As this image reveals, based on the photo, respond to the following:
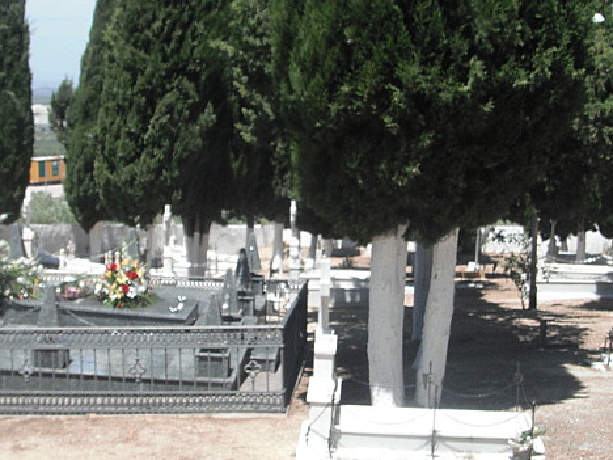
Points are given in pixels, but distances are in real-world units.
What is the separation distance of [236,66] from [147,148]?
628 cm

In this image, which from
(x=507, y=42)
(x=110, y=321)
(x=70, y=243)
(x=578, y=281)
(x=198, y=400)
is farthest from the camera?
(x=70, y=243)

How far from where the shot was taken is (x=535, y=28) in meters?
9.27

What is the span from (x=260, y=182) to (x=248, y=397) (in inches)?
461

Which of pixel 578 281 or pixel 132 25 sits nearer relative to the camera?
pixel 132 25

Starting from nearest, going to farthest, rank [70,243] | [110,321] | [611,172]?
[110,321] < [611,172] < [70,243]

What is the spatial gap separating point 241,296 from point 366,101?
6473 mm

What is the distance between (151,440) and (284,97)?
3655 mm

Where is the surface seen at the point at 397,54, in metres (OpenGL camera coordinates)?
(0.84, 1.62, -9.05)

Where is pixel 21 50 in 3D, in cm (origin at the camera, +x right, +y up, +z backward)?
(-734, 463, -2477)

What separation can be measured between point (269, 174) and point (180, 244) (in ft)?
18.9

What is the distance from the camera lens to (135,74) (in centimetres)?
1936

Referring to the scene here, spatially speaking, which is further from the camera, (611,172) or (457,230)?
(611,172)

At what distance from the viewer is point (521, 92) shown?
927cm

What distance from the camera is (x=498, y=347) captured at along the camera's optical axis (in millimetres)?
15382

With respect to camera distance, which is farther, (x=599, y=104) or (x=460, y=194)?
(x=599, y=104)

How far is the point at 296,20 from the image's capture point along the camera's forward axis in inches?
379

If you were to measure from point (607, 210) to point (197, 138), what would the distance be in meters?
8.53

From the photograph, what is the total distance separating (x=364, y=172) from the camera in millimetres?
9497

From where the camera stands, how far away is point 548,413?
10254 mm

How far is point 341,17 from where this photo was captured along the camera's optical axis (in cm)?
917

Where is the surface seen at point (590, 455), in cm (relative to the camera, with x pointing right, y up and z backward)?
(245, -195, -861)

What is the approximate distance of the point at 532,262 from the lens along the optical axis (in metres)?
20.4
